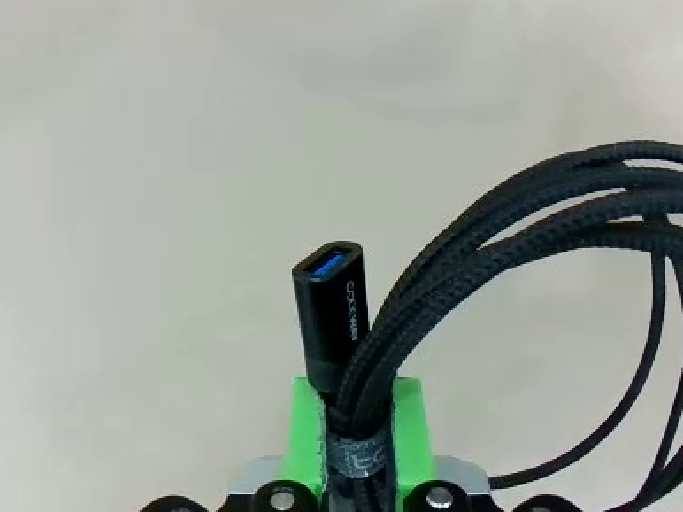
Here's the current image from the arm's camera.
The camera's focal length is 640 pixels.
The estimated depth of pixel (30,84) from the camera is 25.9 centimeters.
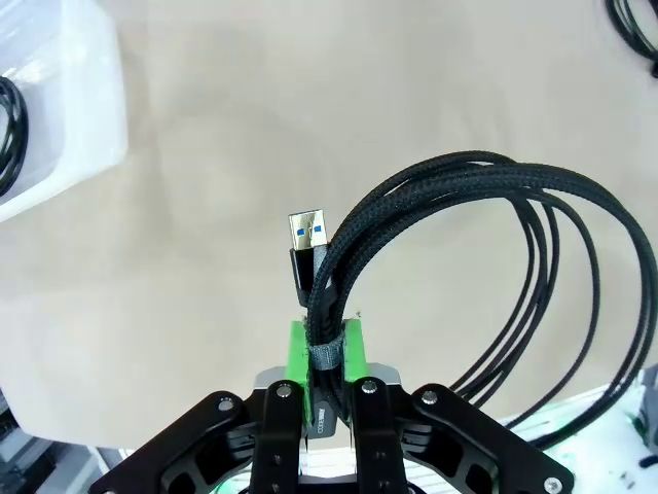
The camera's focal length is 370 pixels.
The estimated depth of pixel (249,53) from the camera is 30.5 centimeters.
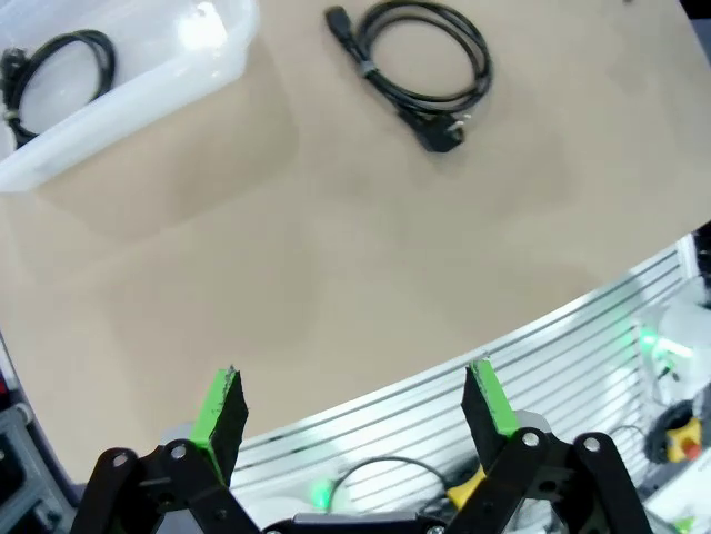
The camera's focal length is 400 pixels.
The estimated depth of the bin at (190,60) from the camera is 25.8 centimeters.
